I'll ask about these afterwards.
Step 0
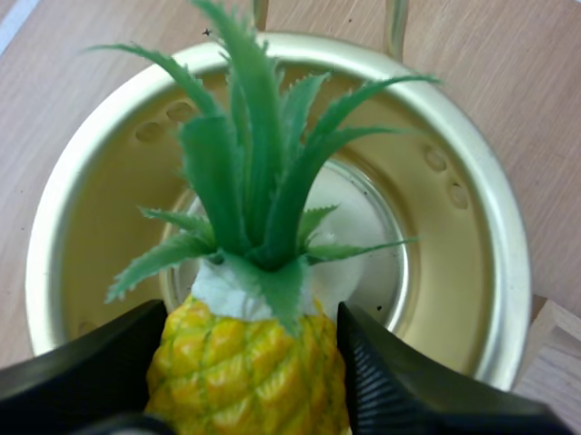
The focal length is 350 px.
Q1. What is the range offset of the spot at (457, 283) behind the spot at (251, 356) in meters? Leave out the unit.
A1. 0.046

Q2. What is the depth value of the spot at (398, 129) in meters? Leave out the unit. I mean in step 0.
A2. 0.120

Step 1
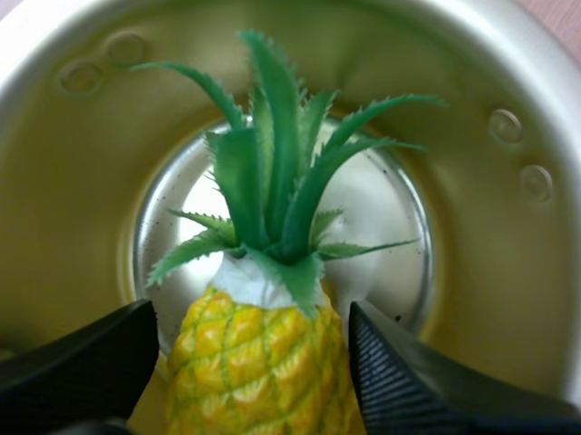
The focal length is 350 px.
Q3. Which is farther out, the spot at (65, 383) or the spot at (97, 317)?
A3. spot at (97, 317)

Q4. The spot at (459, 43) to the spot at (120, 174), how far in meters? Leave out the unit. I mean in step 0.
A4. 0.181

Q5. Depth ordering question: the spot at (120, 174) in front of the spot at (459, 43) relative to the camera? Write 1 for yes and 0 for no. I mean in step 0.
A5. 1

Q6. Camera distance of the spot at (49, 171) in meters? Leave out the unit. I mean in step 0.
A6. 0.198

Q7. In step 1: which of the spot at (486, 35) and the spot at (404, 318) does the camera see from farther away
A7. spot at (404, 318)

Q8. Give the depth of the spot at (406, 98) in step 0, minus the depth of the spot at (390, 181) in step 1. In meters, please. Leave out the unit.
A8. -0.024

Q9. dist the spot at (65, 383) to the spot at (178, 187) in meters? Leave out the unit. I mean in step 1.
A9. 0.085

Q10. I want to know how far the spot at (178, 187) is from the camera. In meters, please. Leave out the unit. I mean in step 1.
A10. 0.143

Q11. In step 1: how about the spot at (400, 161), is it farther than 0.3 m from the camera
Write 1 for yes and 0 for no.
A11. 0

